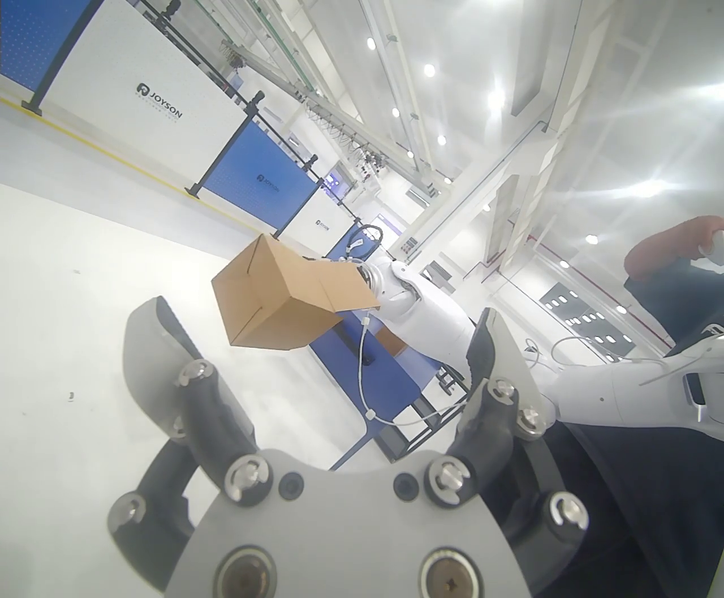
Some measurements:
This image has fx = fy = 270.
In the depth comparison of pixel (474, 16) and pixel (256, 39), the closer one is pixel (474, 16).
The vector from pixel (232, 451) to pixel (646, 345) has a length of 9.2 m.
The z-distance from the camera to pixel (646, 345) is 5.9 m.
From where the picture was taken, pixel (629, 200) is about 4.7 m away.
The camera depth at pixel (78, 273) is 0.4 m.
Of pixel (191, 94) and pixel (232, 451), the more remote from the camera is pixel (191, 94).
